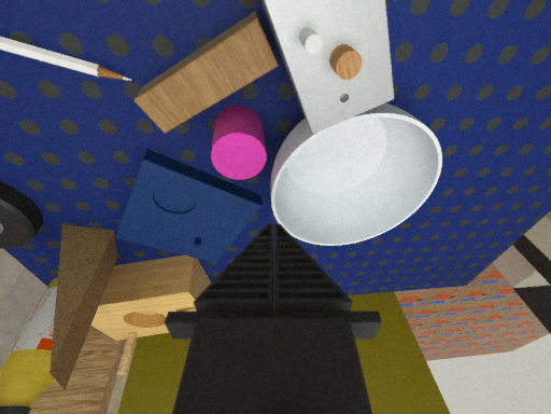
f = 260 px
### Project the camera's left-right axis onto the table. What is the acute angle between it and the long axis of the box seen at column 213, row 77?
27°

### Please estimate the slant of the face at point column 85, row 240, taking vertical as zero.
0°

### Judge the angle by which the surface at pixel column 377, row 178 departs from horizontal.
57°

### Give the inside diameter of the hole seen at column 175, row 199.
4.1 centimetres

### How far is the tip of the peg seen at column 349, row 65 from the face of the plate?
1.3 centimetres

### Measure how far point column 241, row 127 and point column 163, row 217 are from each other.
14.3 centimetres

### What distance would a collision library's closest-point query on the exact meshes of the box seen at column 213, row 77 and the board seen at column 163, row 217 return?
4.0 centimetres

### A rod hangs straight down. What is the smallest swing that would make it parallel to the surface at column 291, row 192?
29°

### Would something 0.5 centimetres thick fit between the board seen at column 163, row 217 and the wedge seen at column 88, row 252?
yes

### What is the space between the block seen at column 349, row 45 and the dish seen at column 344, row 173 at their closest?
0.4 centimetres

